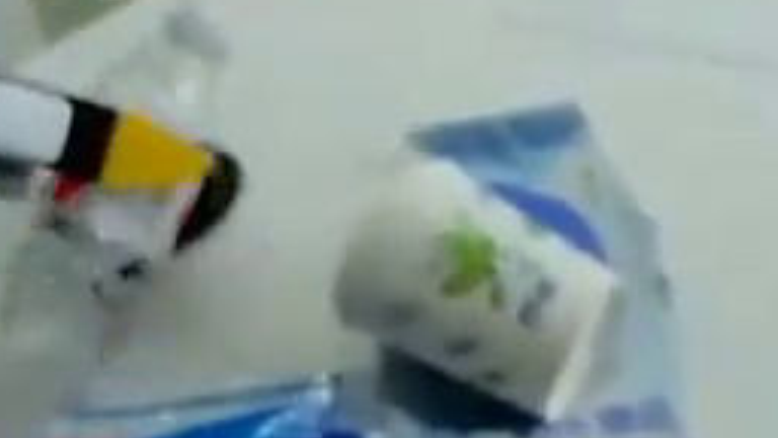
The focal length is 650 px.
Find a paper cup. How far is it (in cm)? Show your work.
Pixel: (454, 281)
Edges: (438, 367), (515, 212)
Size in pixels = sqrt((515 - 438)^2 + (367 - 212)^2) = 173 px
Real size: about 5.7 cm
Depth = focal length * real size / size in pixels = 650 * 5.7 / 173 = 21.4 cm
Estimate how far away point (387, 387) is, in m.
0.23
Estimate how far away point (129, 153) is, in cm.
21.0
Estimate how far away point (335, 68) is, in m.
0.48
